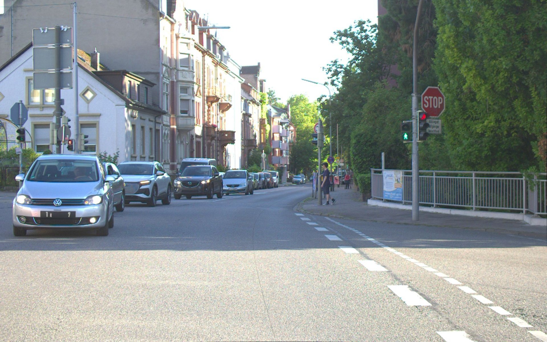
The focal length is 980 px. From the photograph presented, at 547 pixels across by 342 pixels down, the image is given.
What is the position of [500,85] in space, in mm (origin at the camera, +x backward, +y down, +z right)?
(-25903, -2155, 6067)

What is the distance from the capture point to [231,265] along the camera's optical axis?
1337 centimetres

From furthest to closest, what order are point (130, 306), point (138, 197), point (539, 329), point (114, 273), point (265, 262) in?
point (138, 197) > point (265, 262) > point (114, 273) > point (130, 306) > point (539, 329)

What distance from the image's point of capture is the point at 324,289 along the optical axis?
10920 millimetres

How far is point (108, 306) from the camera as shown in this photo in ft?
31.6

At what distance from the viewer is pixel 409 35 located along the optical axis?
165 feet

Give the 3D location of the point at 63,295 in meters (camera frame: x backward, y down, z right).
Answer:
(-10.51, 1.37, -2.25)

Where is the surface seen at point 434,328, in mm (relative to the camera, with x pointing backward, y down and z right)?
(-8671, 1420, 1447)

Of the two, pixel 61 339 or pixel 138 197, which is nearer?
pixel 61 339

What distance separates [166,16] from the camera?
244ft

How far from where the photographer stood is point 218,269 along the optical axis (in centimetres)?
1286

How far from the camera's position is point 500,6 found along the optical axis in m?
24.2

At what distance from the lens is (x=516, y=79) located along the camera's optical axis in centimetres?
2534

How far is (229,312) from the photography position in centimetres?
932

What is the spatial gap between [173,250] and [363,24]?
43.1 metres

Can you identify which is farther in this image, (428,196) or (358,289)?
(428,196)

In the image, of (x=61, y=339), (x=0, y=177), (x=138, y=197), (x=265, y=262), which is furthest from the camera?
(x=0, y=177)

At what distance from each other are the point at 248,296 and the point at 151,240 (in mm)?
7312

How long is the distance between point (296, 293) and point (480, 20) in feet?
52.4

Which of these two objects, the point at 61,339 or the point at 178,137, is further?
the point at 178,137

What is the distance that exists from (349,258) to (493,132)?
15.4 m

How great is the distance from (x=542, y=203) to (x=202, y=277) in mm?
15959

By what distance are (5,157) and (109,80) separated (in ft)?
37.8
